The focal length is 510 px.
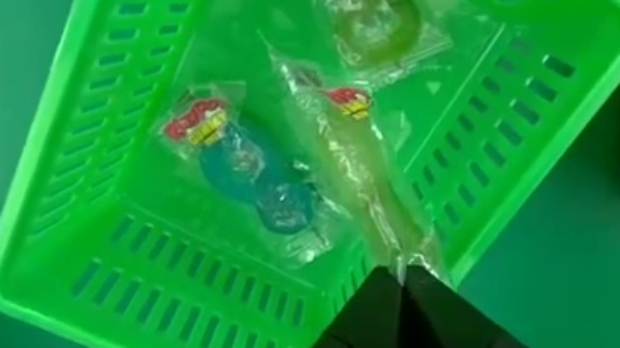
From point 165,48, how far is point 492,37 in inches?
3.93

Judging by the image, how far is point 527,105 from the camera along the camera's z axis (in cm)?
13.3

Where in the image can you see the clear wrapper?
(404, 255)

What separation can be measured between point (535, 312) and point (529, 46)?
11.2 cm

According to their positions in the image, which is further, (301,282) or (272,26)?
(301,282)

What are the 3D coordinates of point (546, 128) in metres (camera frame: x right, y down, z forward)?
(0.058, -0.011, 0.122)

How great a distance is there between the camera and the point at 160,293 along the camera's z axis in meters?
0.169

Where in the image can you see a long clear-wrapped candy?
[356, 157]

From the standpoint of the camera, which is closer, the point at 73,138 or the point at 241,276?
the point at 73,138

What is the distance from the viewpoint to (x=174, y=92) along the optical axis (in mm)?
175

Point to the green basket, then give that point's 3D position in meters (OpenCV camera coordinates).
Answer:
(168, 261), at (-0.048, 0.030, 0.180)

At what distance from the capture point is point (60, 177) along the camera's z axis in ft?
0.466

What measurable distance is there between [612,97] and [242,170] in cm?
12.5

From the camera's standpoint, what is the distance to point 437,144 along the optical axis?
169 mm

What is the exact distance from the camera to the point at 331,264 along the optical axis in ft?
0.636

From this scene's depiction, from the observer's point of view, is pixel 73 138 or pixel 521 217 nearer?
pixel 73 138

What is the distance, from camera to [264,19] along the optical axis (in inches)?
6.49

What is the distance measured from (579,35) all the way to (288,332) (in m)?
0.129

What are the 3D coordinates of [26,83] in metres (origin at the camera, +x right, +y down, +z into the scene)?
(-0.093, -0.030, 0.180)

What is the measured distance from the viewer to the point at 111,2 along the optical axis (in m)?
0.118
